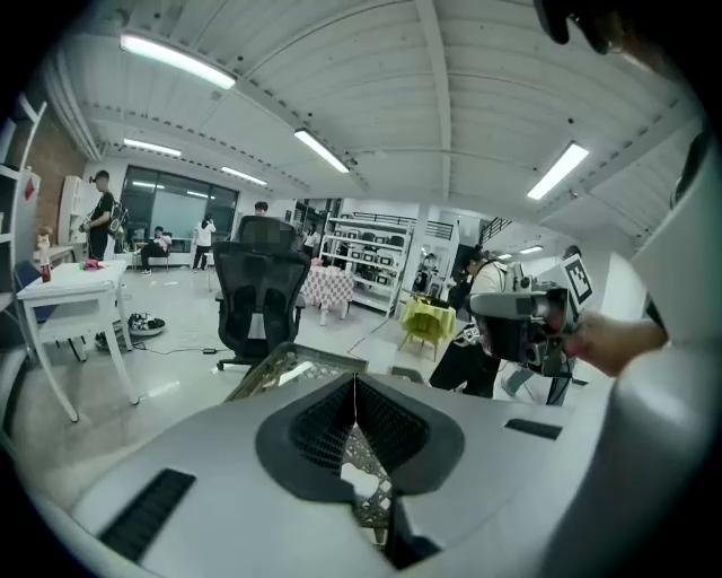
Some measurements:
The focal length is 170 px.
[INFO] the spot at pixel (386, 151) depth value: 7.6 ft
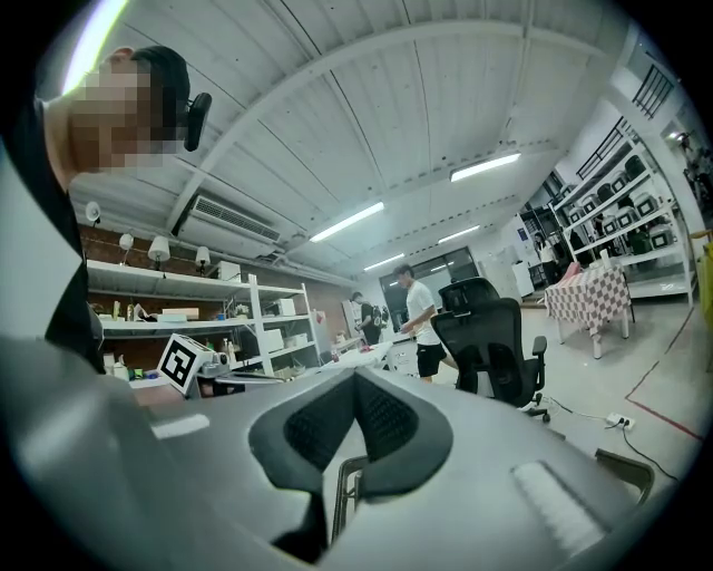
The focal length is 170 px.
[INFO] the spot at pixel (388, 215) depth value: 10.3 ft
